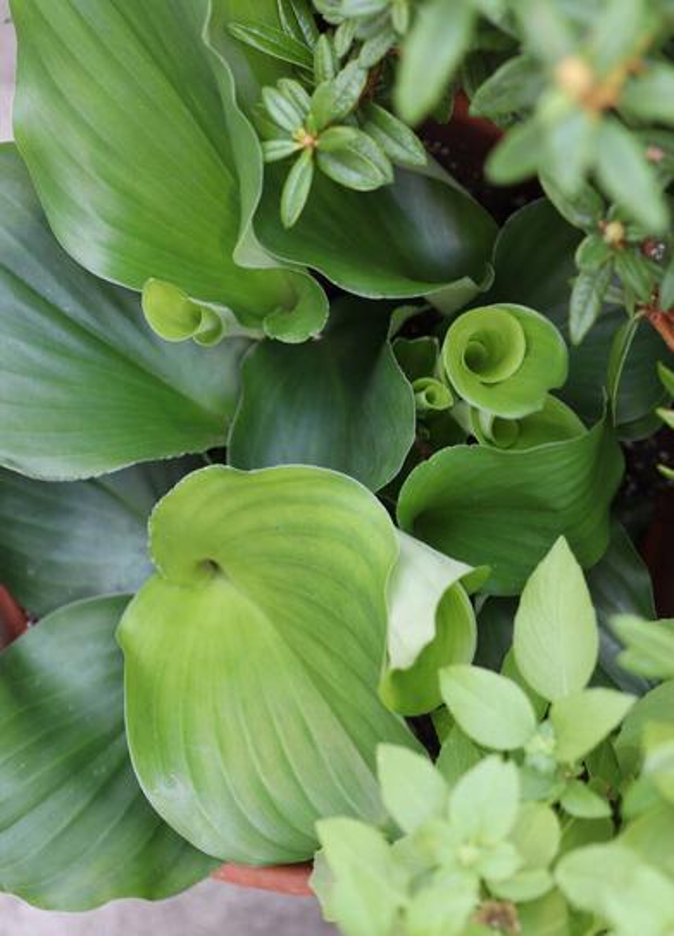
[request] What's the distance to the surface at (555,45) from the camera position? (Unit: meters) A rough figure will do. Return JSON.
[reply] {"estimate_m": 0.42}
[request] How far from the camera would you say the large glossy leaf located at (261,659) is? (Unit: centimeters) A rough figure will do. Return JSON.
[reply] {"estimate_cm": 68}
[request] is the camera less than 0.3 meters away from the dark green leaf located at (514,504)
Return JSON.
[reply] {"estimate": false}
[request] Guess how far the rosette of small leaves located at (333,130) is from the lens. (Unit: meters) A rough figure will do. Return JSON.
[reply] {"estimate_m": 0.61}
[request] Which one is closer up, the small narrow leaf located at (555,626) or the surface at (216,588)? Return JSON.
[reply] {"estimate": "small narrow leaf located at (555,626)"}
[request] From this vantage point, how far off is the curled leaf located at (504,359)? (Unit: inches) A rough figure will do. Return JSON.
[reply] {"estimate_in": 26}
